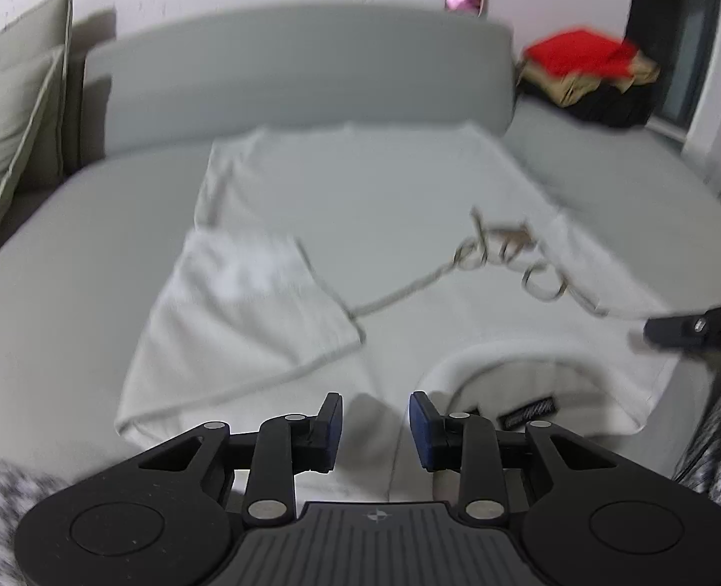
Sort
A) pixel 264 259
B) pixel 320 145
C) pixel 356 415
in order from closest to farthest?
pixel 356 415 < pixel 264 259 < pixel 320 145

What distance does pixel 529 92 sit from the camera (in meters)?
0.59

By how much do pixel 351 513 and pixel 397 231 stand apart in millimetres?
283

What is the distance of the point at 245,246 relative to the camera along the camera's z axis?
299 mm

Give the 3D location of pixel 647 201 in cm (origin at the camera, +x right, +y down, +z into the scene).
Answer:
(33.3, -11.3, 33.4)

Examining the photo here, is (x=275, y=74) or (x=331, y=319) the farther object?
(x=275, y=74)

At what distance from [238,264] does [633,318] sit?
12.38 inches

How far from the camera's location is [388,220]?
13.37 inches

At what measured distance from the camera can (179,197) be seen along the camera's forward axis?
38.2cm

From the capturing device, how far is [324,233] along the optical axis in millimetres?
320

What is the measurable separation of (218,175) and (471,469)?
44.1cm

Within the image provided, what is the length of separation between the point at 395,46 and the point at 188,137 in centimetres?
38.1

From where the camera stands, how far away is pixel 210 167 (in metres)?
0.44

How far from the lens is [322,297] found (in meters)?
0.25

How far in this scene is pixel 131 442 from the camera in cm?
15.8

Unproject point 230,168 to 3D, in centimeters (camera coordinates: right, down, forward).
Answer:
(-16.5, -15.7, 43.4)

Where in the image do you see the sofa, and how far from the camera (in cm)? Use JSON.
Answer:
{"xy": [76, 270], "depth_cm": 28.0}

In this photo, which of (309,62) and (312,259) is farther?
(309,62)
